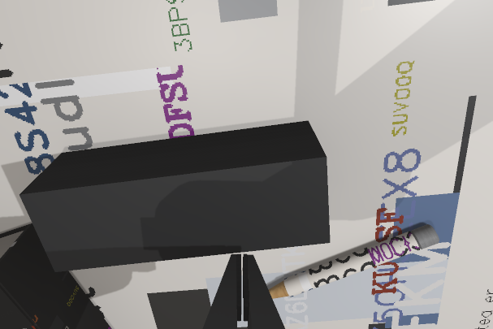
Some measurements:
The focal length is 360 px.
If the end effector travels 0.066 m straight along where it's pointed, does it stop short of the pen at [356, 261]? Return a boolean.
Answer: false
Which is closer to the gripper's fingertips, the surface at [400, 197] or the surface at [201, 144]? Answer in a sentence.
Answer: Of the surface at [400, 197] and the surface at [201, 144], the one the claw is nearest to is the surface at [201, 144].
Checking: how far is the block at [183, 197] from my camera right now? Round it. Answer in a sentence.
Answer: The distance between the lens and the block at [183, 197] is 0.14 m.
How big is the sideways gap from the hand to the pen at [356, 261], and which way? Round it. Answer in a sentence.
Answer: For the fingers to line up with the pen at [356, 261], the hand should shift 0.06 m to the right.
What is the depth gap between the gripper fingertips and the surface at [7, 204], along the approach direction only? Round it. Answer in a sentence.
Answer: The fingertips would draw even with the surface at [7, 204] after a forward move of 0.04 m.
